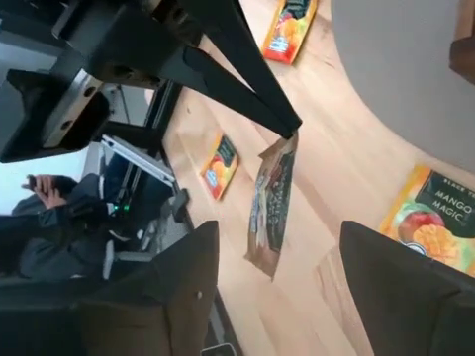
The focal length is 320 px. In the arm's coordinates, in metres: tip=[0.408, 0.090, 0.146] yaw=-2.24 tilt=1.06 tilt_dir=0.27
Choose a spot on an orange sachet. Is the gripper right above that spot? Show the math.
Orange sachet: at (448, 222)
Spot straight below the gripper: (473, 236)
Offset right in the picture: about -0.012 m
Offset up in the picture: about 0.009 m
Picture right, in the arm's axes = (cos(yaw), sin(yaw)) = (cos(-2.24), sin(-2.24)) = (-0.620, -0.784)
Picture up, in the arm's axes = (-sin(yaw), cos(yaw)) = (0.784, -0.620)
Move = offset right * picture right + offset up * picture up = -0.012 * (-0.620, -0.784) + 0.009 * (0.784, -0.620) = (0.014, 0.004) m
Target = tip + move = (0.408, 0.090) + (0.014, 0.004) = (0.422, 0.094) m
Length of the move = sqrt(0.014^2 + 0.004^2) = 0.015 m
Lined up (within 0.02 m)? 0.015 < 0.02, so yes
